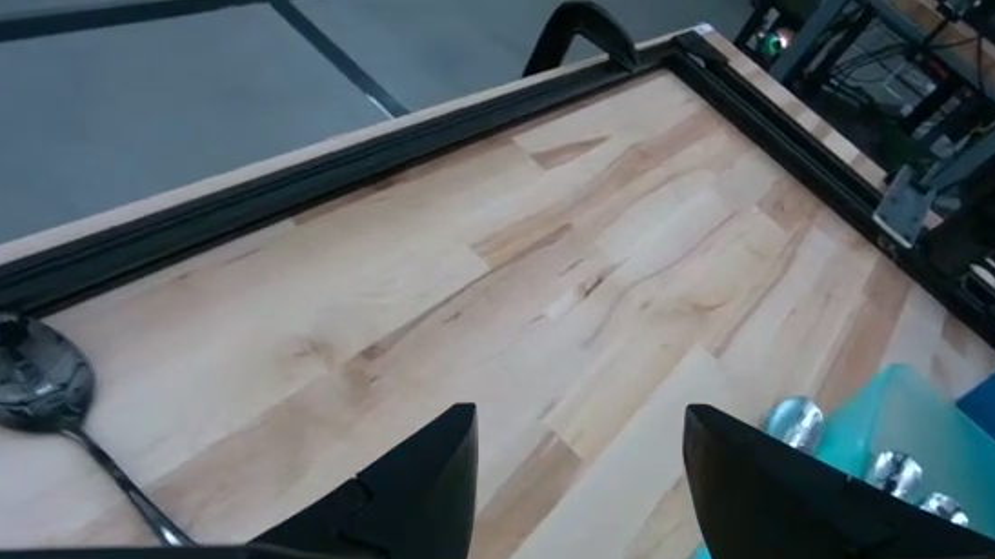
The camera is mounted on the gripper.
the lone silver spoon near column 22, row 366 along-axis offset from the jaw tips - 4 inches
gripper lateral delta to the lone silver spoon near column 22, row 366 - 8 inches left
